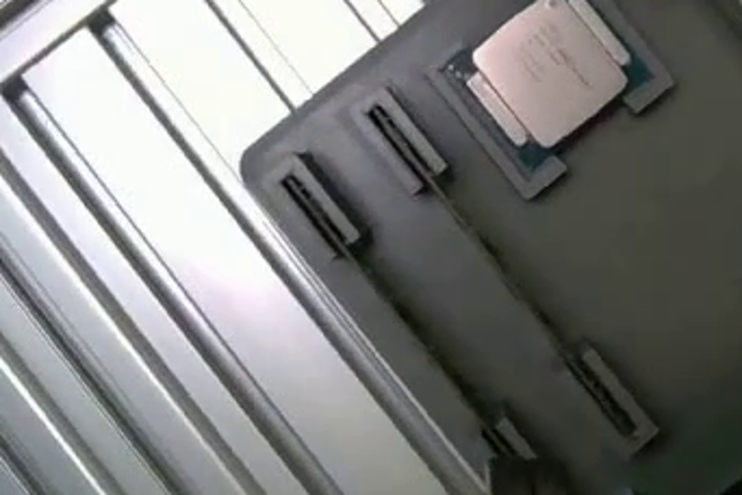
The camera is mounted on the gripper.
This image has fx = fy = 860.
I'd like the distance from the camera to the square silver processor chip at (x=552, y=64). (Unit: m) Around 0.286 m.
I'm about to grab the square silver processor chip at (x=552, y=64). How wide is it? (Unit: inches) Maybe 1.9 in.
